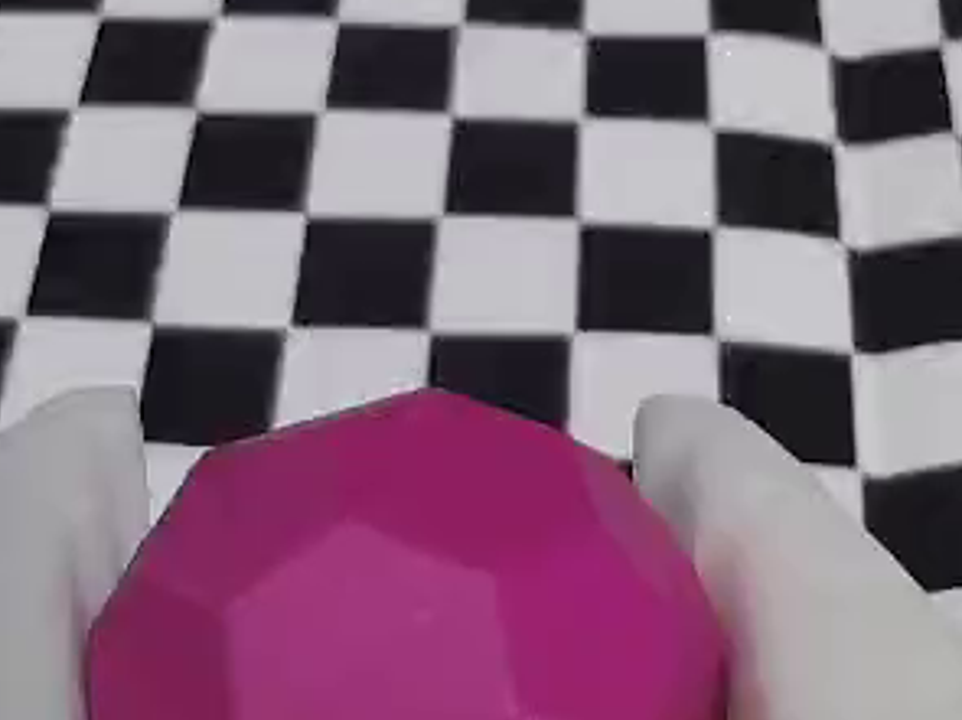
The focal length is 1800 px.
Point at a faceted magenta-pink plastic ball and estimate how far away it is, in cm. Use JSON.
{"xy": [409, 649], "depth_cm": 8.2}
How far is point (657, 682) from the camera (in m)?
0.085
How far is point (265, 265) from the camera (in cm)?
25.8
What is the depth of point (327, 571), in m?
0.085
